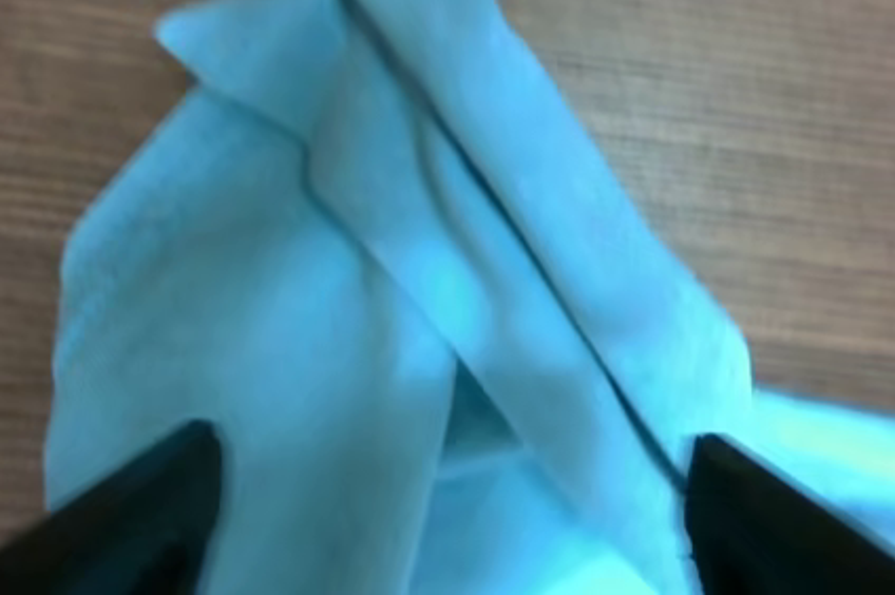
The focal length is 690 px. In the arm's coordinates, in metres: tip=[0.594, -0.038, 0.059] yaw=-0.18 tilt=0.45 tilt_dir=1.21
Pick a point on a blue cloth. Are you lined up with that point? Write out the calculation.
Blue cloth: pixel (374, 279)
Spot straight below the gripper: (434, 379)
Offset right in the image ≈ -0.012 m
Offset up in the image ≈ 0.020 m
Image right, in the arm's axes = (cos(yaw), sin(yaw)) = (cos(-0.18), sin(-0.18)) = (0.984, -0.179)
Image up, in the arm's axes = (-sin(yaw), cos(yaw)) = (0.179, 0.984)
Move = offset right · image right + offset up · image up = -0.012 · (0.984, -0.179) + 0.020 · (0.179, 0.984) = (-0.008, 0.022) m
Goal = tip + move = (0.594, -0.038) + (-0.008, 0.022) = (0.586, -0.016) m
Distance to move = √((-0.008)² + 0.022²) = 0.023 m
Lined up (within 0.02 m)? 0.023 ≥ 0.02, so no
